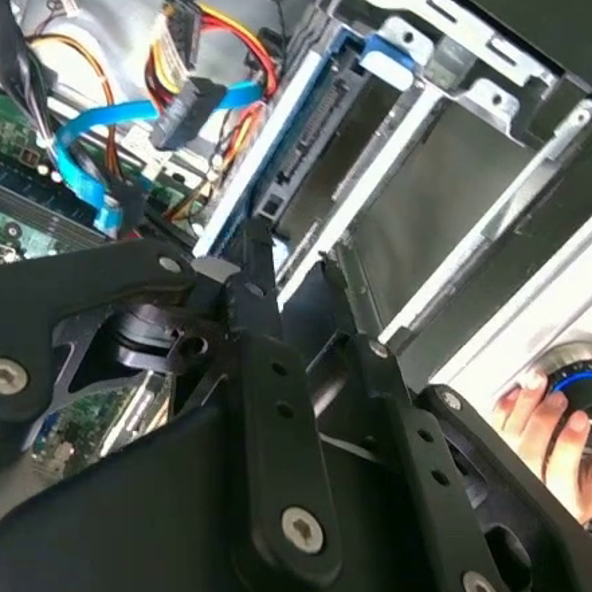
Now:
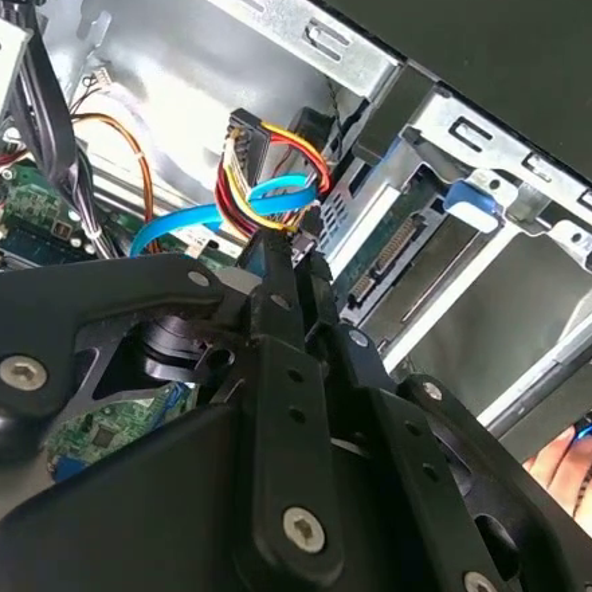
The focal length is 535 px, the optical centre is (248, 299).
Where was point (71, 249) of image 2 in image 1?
[38, 177]
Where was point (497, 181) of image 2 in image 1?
[410, 34]
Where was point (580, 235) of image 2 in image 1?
[501, 97]
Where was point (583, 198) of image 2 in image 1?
[492, 42]
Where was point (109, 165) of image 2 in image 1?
[73, 94]
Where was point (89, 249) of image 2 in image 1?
[55, 176]
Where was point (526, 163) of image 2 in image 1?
[431, 1]
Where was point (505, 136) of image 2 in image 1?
out of view
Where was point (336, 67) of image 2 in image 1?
out of view
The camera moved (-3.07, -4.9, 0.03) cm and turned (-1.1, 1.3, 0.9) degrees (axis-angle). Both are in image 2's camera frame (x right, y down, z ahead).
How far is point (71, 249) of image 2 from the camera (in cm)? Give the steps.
Same point in image 1: (38, 177)
Lens distortion: small
Without the rotation = (38, 177) rotated by (1.1, -1.3, -0.9) degrees = (21, 168)
Parallax in y = 168 − 249 = -81 px
Pixels from centre = 168 − 299 = -131 px
Depth = (focal length × move down − pixels from centre × move ahead) ÷ parallax = (535 × (-4.9) − (-131) × 0.03) ÷ (-81) = (-2621.5 − (-3.93)) ÷ (-81) = -2617.57 ÷ (-81) = 32.3 cm
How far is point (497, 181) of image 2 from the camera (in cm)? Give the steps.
Same point in image 1: (410, 34)
Lens distortion: small
Without the rotation = (410, 34) rotated by (1.1, -1.3, -0.9) degrees = (394, 20)
Parallax in y = 20 − 181 = -161 px
Pixels from centre = 20 − 299 = -279 px
Depth = (focal length × move down − pixels from centre × move ahead) ÷ parallax = (535 × (-4.9) − (-279) × 0.03) ÷ (-161) = (-2621.5 − (-8.37)) ÷ (-161) = -2613.13 ÷ (-161) = 16.2 cm
